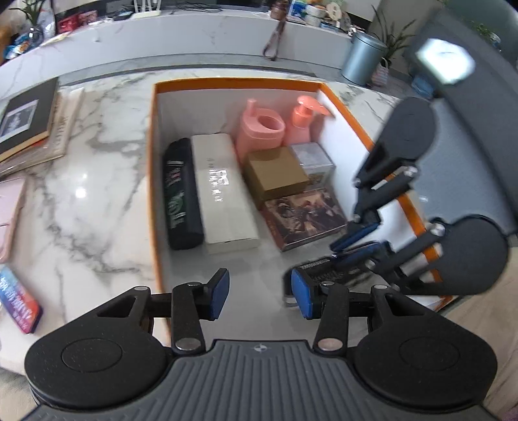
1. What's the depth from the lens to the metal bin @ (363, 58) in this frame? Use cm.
About 134.4 cm.
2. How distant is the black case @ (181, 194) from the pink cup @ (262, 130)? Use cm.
About 11.5 cm.
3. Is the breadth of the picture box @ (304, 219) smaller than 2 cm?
No.
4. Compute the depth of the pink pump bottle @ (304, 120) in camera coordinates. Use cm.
About 28.0 cm.
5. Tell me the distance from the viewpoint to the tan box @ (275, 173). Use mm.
About 264 mm.
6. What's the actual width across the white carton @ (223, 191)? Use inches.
About 2.1 in.
